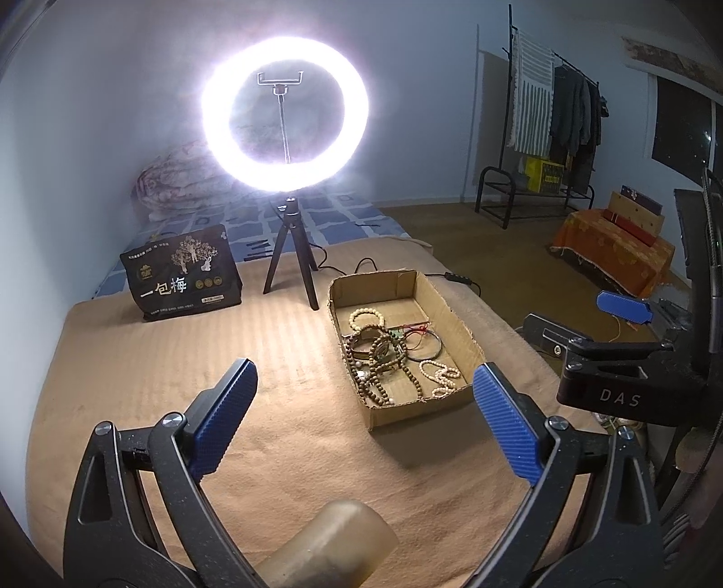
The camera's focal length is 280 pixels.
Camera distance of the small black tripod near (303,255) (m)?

0.50 m.

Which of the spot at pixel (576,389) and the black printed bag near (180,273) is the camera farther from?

The black printed bag near (180,273).

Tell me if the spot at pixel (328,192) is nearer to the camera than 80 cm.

No.

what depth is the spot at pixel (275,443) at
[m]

0.29 m.

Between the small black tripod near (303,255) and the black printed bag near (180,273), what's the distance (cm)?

25 cm.

